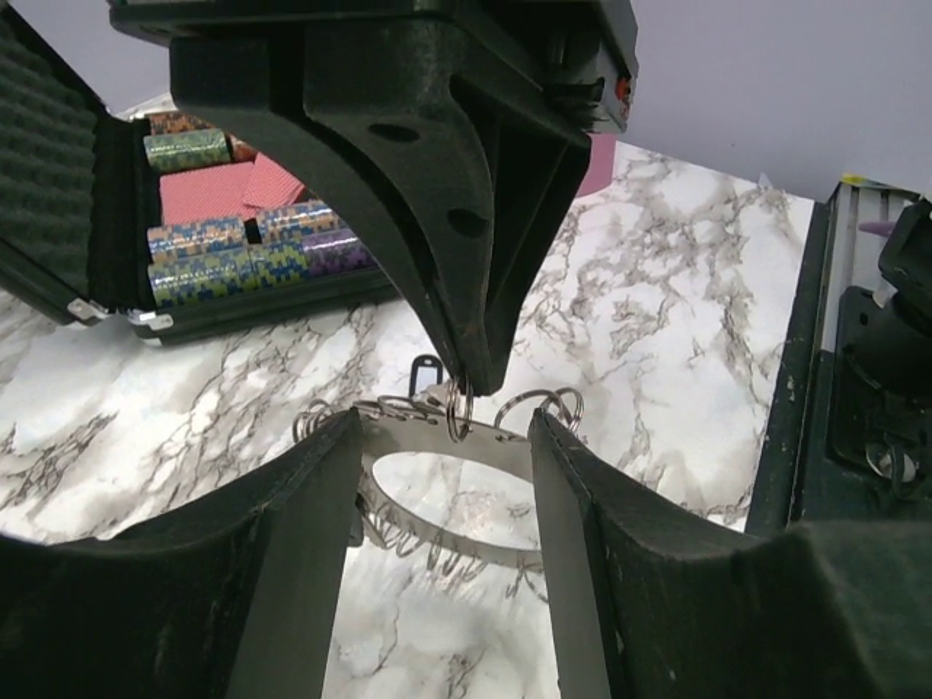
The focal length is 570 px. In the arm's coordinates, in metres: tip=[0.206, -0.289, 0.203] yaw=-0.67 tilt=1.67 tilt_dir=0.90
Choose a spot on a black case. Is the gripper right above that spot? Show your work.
Black case: pixel (79, 185)
Going straight down, the gripper lands at: (445, 428)
Gap right in the picture ≈ -0.288 m
Gap up in the picture ≈ 0.309 m
Picture right, in the arm's axes = (cos(yaw), sin(yaw)) = (cos(-0.67), sin(-0.67)) = (0.784, -0.621)
Picture up, in the arm's axes = (-sin(yaw), cos(yaw)) = (0.621, 0.784)
Move = gap right × picture right + gap up × picture up = -0.288 × (0.784, -0.621) + 0.309 × (0.621, 0.784) = (-0.034, 0.421) m
Goal = tip + move = (0.206, -0.289) + (-0.034, 0.421) = (0.172, 0.132) m
Length of the move = √((-0.034)² + 0.421²) = 0.422 m
Lined up (within 0.02 m)? 0.422 ≥ 0.02, so no
